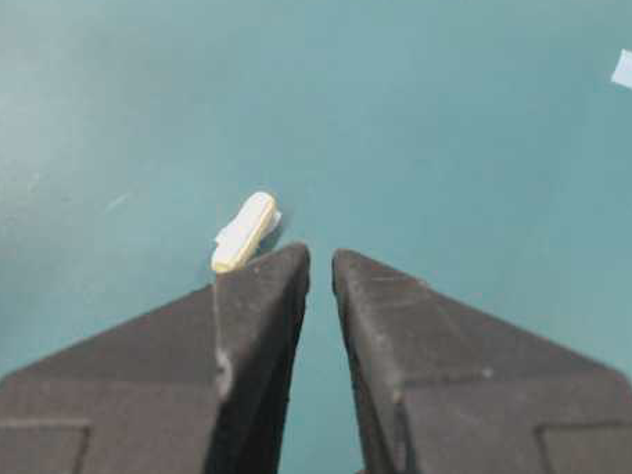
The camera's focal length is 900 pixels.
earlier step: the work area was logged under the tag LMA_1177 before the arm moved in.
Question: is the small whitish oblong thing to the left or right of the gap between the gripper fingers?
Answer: left

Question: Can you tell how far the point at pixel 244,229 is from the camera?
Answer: Around 22.6 cm

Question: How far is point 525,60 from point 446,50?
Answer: Around 2.8 cm

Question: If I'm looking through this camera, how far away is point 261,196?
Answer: Around 23.2 cm

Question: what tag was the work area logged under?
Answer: it was logged under LMA_1177.

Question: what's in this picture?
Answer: a wrist camera view of two dark gripper fingers over a plain teal surface, with a small whitish oblong object near the left fingertip and a bit of something white at the upper right edge.

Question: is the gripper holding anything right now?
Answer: no, there's nothing between its fingers.

